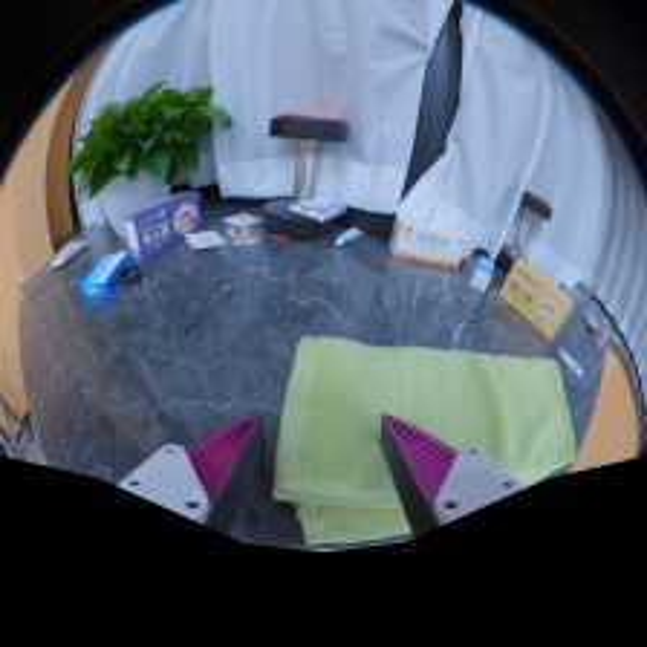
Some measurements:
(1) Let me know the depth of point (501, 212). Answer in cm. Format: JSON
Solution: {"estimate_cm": 50.8}
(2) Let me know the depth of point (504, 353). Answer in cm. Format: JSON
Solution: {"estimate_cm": 32.8}
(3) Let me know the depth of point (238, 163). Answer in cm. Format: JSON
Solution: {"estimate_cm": 50.7}
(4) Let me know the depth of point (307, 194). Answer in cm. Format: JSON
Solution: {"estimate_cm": 50.6}
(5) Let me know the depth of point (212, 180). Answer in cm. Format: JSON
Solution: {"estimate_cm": 62.3}
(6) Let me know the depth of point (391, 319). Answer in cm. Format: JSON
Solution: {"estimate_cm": 35.3}
